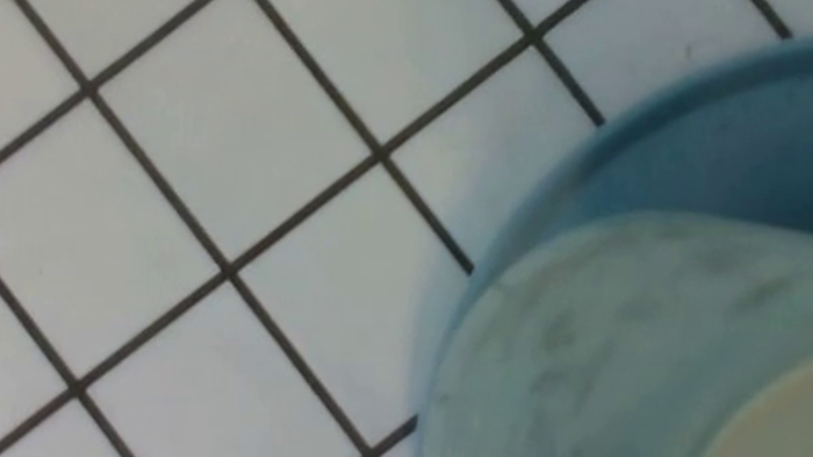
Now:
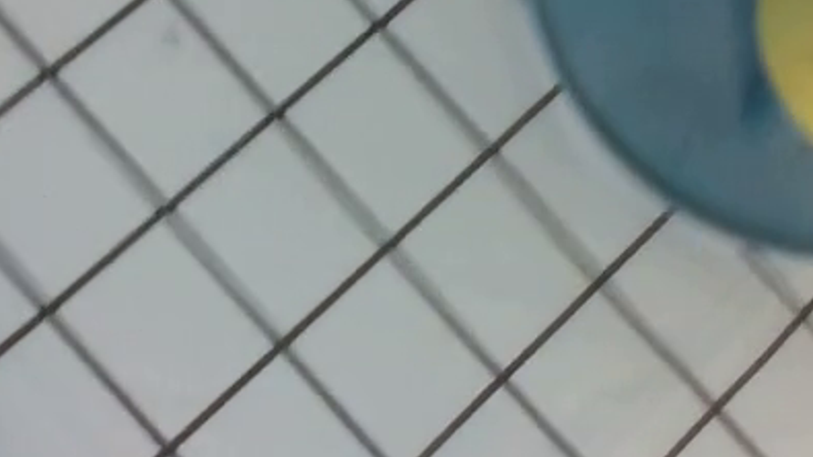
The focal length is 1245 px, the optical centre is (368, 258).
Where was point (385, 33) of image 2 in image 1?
out of view
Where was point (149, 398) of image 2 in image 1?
out of view
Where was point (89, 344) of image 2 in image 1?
out of view
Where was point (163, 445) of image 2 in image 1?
out of view
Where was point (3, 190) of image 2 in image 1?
out of view
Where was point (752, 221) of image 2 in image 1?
out of view
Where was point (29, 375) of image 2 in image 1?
out of view
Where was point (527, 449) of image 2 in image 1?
out of view
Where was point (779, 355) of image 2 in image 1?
out of view
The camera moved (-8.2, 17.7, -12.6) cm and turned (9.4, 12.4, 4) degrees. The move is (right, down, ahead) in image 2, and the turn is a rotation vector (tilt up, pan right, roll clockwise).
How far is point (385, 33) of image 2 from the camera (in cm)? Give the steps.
Match in image 1: out of view, so can't triangulate
Depth by eye ≈ 36.1 cm
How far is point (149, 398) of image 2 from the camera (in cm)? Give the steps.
Match in image 1: out of view, so can't triangulate
Depth by eye ≈ 33.1 cm
